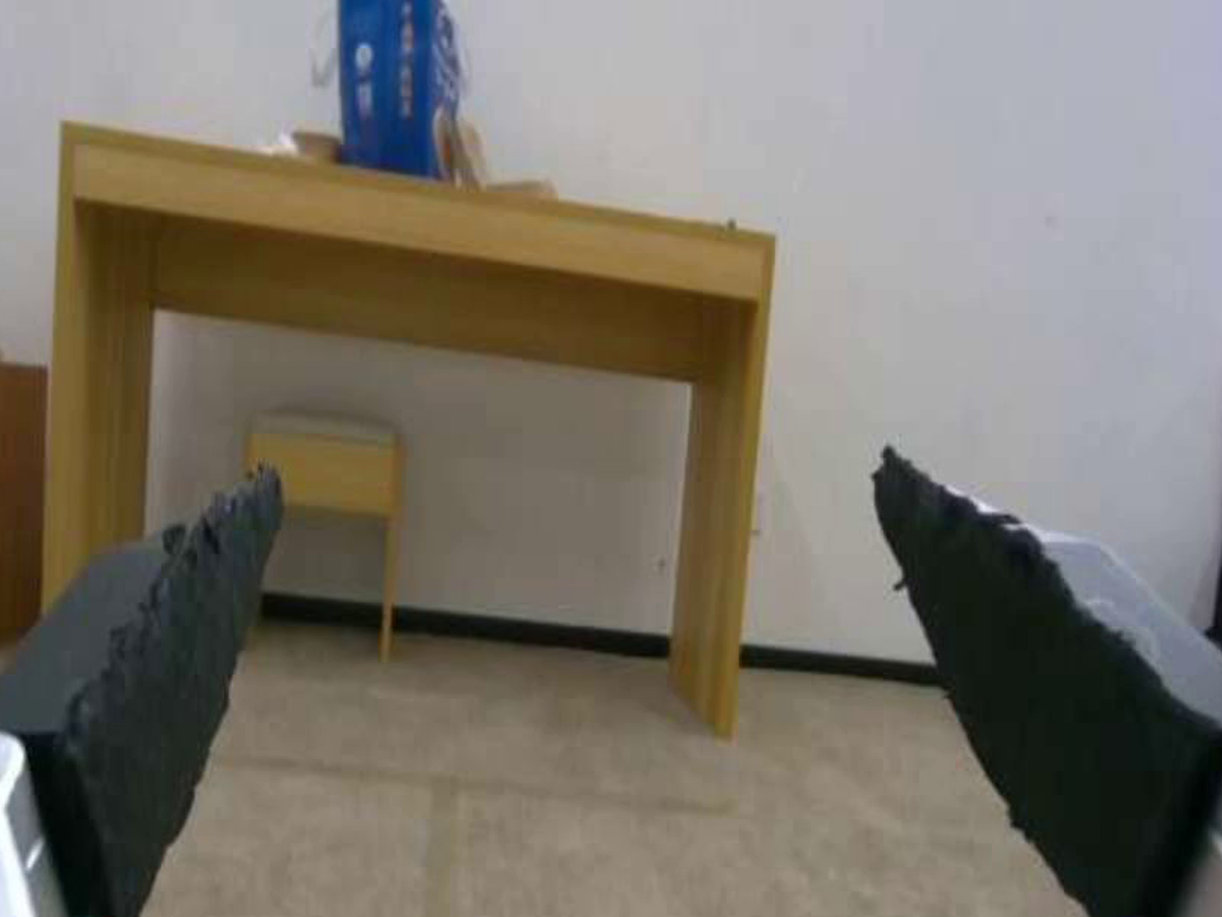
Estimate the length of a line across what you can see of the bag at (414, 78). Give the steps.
Real size ≈ 25.6 cm
Edges: (339, 80), (459, 77)
Size in pixels = sqrt((459 - 339)^2 + (80 - 77)^2) = 120 px
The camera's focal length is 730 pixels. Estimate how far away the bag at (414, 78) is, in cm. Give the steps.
Depth = focal length * real size / size in pixels = 730 * 25.6 / 120 = 155.7 cm
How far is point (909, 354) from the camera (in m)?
1.99
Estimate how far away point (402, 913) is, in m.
0.90
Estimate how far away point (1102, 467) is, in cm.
203.8
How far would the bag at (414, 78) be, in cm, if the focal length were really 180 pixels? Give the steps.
Depth = focal length * real size / size in pixels = 180 * 25.6 / 120 = 38.4 cm
